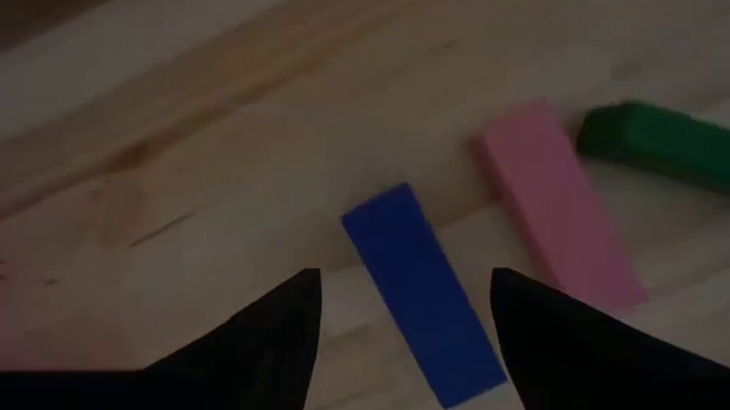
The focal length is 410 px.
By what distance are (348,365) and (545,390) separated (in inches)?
3.59

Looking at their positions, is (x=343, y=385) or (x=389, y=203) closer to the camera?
(x=389, y=203)

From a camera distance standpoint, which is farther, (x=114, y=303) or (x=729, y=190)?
(x=114, y=303)

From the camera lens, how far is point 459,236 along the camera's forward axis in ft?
0.485

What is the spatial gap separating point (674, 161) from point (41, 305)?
227mm

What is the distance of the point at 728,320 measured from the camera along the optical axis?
14.7 cm

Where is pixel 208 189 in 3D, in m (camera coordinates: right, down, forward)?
(-0.057, -0.006, 0.149)

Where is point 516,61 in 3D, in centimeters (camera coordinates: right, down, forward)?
(5.2, -4.9, 14.1)

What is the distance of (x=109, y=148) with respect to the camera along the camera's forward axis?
149mm

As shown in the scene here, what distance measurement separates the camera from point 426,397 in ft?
0.508

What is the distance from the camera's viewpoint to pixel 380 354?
0.504 feet

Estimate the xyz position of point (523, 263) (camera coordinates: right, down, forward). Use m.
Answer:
(0.058, 0.022, 0.148)

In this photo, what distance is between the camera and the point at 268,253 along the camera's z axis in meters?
0.151

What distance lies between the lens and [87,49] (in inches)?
5.72

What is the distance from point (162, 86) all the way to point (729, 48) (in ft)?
0.642

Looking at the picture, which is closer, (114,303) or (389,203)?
(389,203)

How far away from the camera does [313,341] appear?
9.4 cm

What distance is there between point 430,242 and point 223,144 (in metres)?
0.081

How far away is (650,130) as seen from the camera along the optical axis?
12.0 cm

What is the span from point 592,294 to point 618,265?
1.3cm

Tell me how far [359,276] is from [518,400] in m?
0.078
